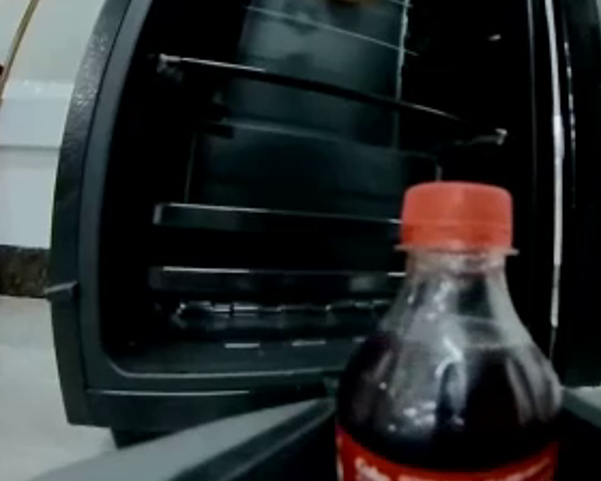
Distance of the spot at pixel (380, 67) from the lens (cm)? 51.9 cm.
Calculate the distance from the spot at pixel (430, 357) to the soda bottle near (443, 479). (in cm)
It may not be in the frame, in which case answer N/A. 3.5 cm.
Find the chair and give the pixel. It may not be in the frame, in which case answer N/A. N/A
